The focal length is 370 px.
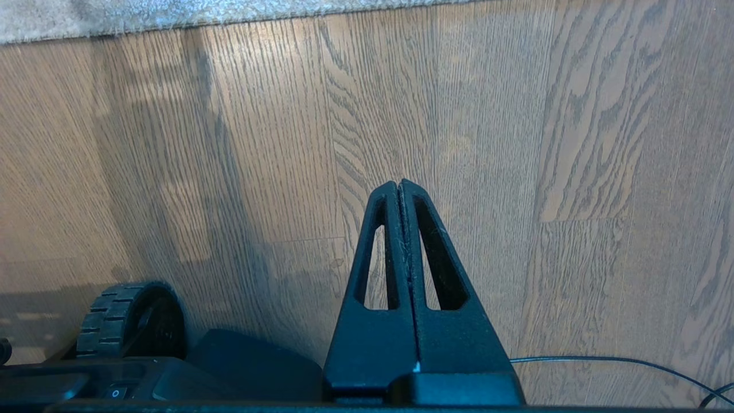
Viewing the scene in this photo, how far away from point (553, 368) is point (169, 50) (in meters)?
0.692

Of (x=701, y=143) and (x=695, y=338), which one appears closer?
(x=701, y=143)

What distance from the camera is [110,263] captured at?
523mm

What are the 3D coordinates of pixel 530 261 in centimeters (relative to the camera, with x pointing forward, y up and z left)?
(50.6, -7.1, -22.4)

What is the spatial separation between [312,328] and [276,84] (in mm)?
354

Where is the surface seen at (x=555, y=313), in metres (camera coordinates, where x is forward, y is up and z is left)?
(0.541, -0.152, -0.276)

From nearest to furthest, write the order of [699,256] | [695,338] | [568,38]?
1. [568,38]
2. [699,256]
3. [695,338]

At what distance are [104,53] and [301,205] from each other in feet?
0.907

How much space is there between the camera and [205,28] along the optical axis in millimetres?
398

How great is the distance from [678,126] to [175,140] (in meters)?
0.604

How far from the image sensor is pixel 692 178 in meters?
0.464

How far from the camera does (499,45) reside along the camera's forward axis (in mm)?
399

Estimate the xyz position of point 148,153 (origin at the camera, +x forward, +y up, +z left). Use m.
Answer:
(0.456, 0.070, 0.271)

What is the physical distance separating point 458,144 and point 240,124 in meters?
0.262

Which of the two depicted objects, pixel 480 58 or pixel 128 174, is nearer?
pixel 480 58

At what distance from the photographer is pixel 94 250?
20.25 inches

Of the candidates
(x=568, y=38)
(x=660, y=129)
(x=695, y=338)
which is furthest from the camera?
(x=695, y=338)

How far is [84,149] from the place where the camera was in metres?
0.455

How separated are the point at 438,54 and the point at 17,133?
50.9cm

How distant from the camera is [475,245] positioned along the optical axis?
0.497 metres

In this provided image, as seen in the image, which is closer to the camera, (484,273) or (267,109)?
(267,109)

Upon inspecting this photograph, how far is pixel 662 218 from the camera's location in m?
0.485

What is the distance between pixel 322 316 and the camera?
1.817 ft
